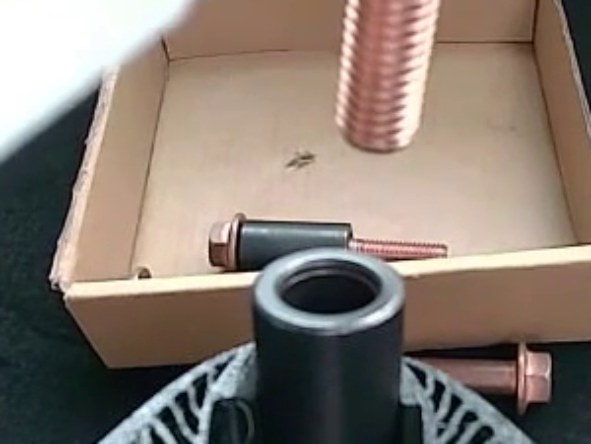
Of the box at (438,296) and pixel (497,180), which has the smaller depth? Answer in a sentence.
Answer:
It looks like the box at (438,296) is nearer.
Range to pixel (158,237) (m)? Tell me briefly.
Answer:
Roughly 0.309 m.
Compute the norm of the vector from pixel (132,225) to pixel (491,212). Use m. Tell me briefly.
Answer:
About 0.121 m, straight-line.
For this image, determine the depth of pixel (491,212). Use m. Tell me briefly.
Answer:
0.298 m or so.
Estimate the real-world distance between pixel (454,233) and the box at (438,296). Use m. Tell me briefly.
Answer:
Close to 0.052 m.
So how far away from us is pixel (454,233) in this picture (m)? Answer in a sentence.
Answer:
The camera is 0.295 m from pixel (454,233).
